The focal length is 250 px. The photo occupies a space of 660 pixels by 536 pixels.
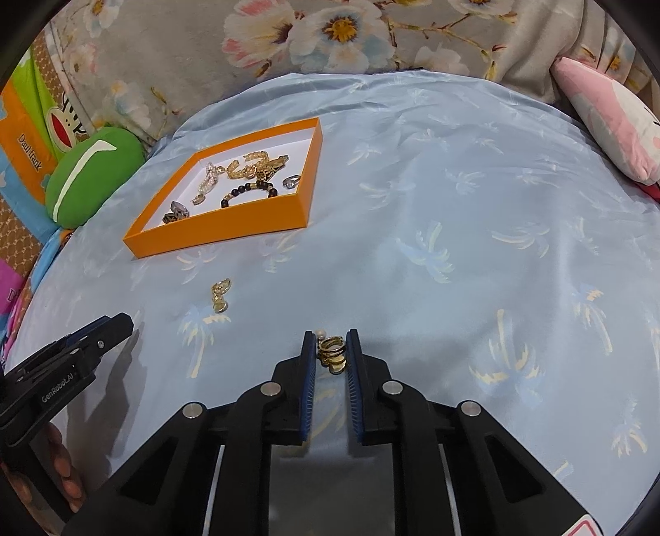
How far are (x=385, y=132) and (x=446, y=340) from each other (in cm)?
27.9

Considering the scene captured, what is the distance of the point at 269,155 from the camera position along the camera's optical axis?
314 mm

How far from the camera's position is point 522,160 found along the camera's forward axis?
0.725 feet

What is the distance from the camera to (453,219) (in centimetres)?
17.2

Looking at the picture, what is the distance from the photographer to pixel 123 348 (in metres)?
0.152

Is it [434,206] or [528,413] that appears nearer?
[528,413]

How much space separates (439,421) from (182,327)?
166mm

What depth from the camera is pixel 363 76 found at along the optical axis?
1.241 feet

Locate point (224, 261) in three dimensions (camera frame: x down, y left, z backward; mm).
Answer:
(-13, 85, -189)

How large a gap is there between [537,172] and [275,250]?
11.64 inches

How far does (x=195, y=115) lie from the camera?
470 millimetres

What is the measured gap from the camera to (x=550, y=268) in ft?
0.399

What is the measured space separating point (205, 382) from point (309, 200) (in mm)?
160

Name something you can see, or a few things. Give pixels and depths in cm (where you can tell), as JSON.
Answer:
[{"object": "gold drop earring", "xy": [220, 295], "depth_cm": 16.4}, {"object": "orange tray", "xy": [215, 237], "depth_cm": 20.5}, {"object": "light blue palm-print cloth", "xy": [454, 248], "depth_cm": 15.5}, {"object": "gold coiled earring", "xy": [333, 353], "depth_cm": 12.2}, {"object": "pink plush", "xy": [611, 120]}]

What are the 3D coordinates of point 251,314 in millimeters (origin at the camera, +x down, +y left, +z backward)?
(23, 50, -152)

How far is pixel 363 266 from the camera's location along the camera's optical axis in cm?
15.9

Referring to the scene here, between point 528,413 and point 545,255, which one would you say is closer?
point 528,413

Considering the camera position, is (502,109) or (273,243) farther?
(502,109)
